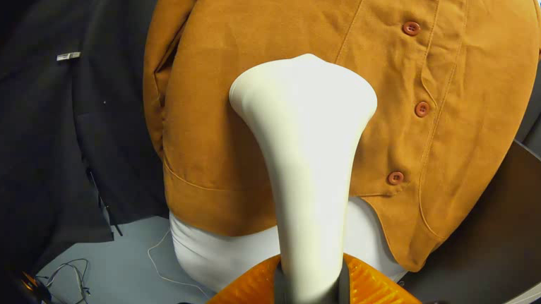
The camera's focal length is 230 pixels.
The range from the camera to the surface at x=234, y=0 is 0.16 m.
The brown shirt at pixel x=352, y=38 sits 0.16 m from the camera.
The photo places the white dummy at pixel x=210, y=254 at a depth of 0.25 m.
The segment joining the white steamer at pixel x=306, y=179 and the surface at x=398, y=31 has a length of 0.16 m.
